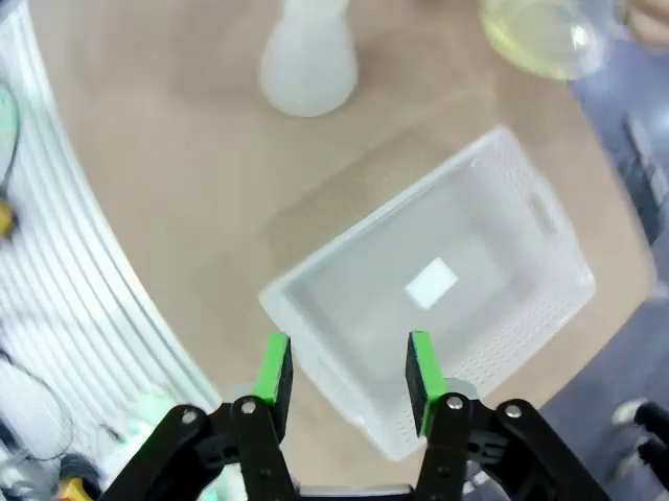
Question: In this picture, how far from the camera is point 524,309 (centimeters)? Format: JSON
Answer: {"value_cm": 42.2}

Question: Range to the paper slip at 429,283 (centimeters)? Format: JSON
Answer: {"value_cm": 40.9}

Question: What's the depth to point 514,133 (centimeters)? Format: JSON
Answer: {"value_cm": 41.5}

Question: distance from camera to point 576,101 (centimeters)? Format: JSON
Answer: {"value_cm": 42.5}

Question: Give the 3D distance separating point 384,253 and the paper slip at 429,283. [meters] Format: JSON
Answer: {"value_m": 0.061}

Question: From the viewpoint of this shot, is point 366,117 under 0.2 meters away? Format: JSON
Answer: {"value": false}

